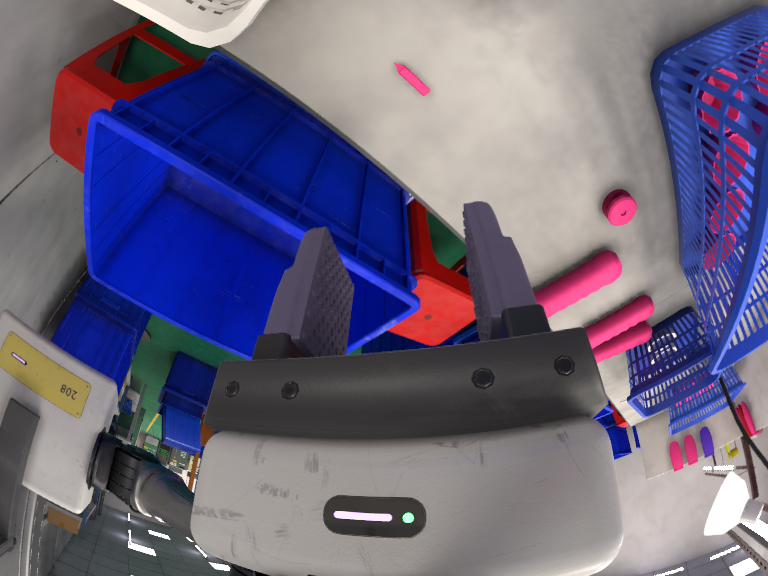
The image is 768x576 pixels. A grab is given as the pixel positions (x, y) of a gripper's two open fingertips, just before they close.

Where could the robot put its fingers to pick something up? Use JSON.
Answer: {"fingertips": [[597, 221], [635, 187]]}

